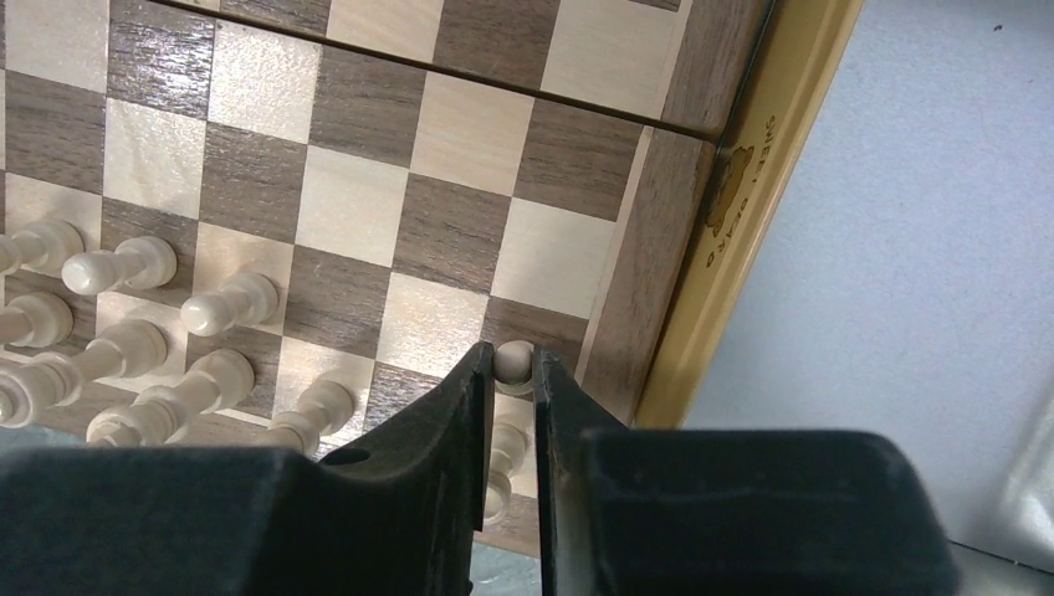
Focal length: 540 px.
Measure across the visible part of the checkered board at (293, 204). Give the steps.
Physical size ≈ 12.7 cm
Endpoints: (237, 435), (332, 48)
Size in the image = √((332 - 237)² + (435 - 48)²) = 398 px
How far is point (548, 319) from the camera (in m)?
0.162
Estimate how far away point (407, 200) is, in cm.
15.7
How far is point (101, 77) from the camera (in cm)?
15.5
